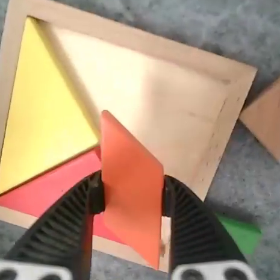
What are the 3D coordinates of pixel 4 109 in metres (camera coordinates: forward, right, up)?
(0.150, -0.075, 0.017)

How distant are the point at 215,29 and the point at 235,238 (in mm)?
110

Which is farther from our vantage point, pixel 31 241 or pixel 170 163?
pixel 170 163

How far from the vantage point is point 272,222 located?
15.6cm

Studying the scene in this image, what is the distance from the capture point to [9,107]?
0.149 meters

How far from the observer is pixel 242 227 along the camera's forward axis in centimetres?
14.9

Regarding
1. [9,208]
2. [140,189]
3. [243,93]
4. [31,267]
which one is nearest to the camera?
[31,267]

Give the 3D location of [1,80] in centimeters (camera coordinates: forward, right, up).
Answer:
(14.6, -7.4, 3.2)

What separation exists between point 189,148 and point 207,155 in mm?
11

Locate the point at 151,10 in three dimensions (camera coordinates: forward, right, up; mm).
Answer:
(136, 6, 65)

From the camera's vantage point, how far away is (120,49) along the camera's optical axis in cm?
13.9

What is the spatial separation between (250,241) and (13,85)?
152mm

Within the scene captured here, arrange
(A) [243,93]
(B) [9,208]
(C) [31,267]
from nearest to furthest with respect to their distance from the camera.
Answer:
(C) [31,267], (A) [243,93], (B) [9,208]

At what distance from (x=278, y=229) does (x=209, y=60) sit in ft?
0.336

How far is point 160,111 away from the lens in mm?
144

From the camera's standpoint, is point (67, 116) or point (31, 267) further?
point (67, 116)

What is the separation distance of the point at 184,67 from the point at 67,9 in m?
0.064

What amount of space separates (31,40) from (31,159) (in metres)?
0.064

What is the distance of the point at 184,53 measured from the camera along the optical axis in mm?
131

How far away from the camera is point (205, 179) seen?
144 millimetres

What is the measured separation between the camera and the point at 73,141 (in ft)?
0.482

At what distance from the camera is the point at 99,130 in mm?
149

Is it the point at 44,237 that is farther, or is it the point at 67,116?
the point at 67,116
